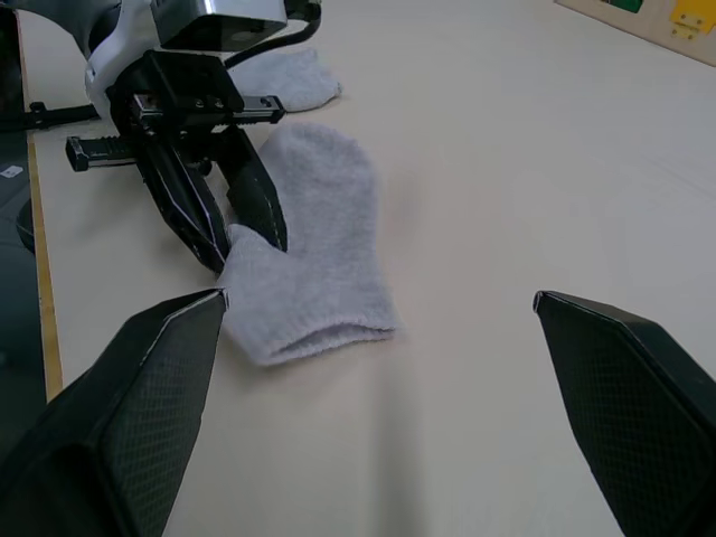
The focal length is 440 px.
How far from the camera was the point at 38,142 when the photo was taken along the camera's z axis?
0.275m

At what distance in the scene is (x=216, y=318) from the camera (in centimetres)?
9.8

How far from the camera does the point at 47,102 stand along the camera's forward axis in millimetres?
307

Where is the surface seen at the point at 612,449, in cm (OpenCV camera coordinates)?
(4.3, 3.1, 7.3)

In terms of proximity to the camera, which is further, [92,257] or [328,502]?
[92,257]

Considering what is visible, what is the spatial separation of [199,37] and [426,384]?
172 mm

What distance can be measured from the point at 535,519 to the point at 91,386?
138 mm

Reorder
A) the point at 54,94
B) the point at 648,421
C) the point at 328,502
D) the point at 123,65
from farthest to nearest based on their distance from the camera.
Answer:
the point at 54,94
the point at 123,65
the point at 328,502
the point at 648,421

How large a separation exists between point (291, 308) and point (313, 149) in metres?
0.120

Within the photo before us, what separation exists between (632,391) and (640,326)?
1.0 cm

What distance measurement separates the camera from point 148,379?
0.210 feet

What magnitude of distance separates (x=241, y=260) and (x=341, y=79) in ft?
0.776

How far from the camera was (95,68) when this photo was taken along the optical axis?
210mm

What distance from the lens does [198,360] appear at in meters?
0.085

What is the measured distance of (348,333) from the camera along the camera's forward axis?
182 mm

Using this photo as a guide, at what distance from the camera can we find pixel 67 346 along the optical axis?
0.579ft

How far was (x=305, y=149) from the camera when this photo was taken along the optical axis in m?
0.260

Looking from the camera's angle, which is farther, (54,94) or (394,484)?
(54,94)

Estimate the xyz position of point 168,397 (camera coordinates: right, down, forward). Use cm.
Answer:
(-3.0, 2.1, 7.0)

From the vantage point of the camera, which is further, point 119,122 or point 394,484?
point 119,122

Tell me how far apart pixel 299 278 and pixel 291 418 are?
61 millimetres

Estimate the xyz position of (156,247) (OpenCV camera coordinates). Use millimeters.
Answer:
(-99, -8, 216)

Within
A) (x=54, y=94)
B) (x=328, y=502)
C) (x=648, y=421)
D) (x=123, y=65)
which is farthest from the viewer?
(x=54, y=94)
